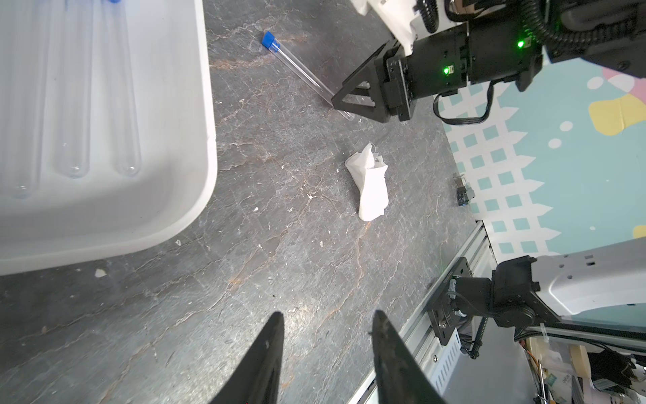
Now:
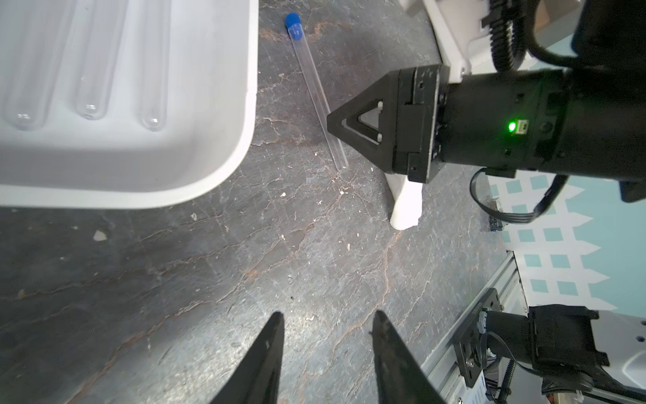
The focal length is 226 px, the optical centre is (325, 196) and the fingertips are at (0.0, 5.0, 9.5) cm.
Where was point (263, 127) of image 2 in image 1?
[230, 152]
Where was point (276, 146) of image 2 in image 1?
[245, 167]
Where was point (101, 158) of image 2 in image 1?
[90, 209]
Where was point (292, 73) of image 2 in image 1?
[252, 97]
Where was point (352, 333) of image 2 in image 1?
[331, 316]
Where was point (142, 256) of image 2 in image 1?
[138, 283]
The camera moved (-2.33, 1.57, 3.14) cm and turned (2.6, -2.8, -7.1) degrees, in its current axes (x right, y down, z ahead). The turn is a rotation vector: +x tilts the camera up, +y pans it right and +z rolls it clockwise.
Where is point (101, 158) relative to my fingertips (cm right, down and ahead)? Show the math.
In image 1: (90, 209)
Lens distortion: small, but non-square pixels can throw off triangulation
Depth ≈ 12.7 cm
Right of the camera = (x − centre x) × depth ÷ focal length = (101 − 325) × 12.7 ÷ 226 = -12.6 cm
Down from the camera = (y − centre y) × depth ÷ focal length = (158 − 196) × 12.7 ÷ 226 = -2.1 cm
Offset = (right, down, depth) − fingertips = (-12.6, -2.1, 12.7) − (0.0, 5.0, 9.5) = (-12.6, -7.1, 3.2) cm
If I closed now, would that point be between the fingertips? no
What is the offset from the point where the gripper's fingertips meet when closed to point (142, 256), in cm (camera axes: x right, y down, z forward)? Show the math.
In image 1: (138, 283)
Lens distortion: small, but non-square pixels can throw off triangulation
Depth ≈ 13.3 cm
Right of the camera ≈ -10.8 cm
Down from the camera ≈ 3.3 cm
Offset = (right, down, depth) − fingertips = (-10.8, 3.3, 13.3) − (0.0, 5.0, 9.5) = (-10.8, -1.7, 3.8) cm
If I closed now, would that point be between the fingertips? no
